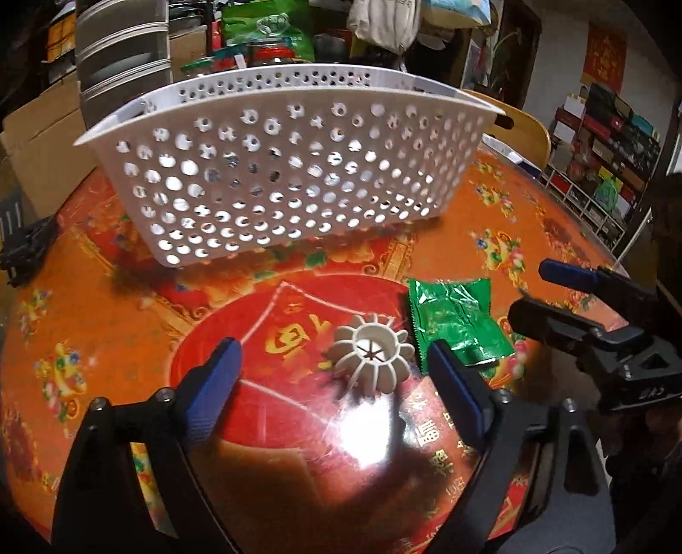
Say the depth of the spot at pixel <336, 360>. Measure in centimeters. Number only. 13.2
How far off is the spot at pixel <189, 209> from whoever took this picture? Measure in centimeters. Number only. 13.9
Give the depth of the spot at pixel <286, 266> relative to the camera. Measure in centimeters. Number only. 19.6
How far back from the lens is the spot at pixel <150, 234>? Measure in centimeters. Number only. 14.2
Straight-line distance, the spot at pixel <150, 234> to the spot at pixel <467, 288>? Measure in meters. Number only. 0.223
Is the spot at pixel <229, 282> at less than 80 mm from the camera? no
